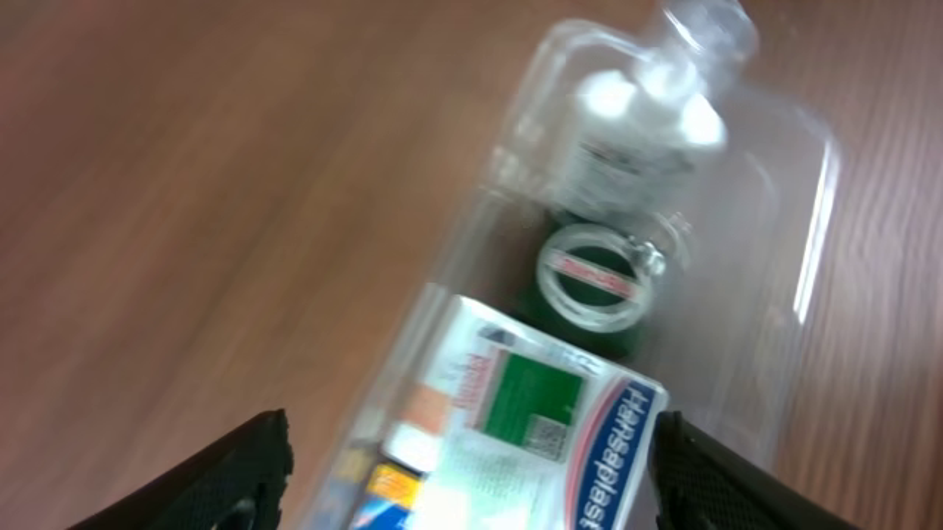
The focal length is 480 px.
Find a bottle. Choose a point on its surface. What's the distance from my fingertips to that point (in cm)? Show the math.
Where the fingertips would meet: pixel (468, 435), depth ≈ 9.5 cm
Bottle: pixel (643, 142), depth ≈ 20.3 cm
Ahead = object depth - fingertip depth = 20.3 - 9.5 = 10.8 cm
Right of the fingertips ≈ 7.3 cm
Down from the fingertips ≈ -8.7 cm
Straight-line distance = √(ahead² + right² + down²) = √(10.8² + 7.3² + (-8.7)²) = 15.7 cm
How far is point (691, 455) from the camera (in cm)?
7.7
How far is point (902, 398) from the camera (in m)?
0.27
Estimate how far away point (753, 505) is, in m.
0.06
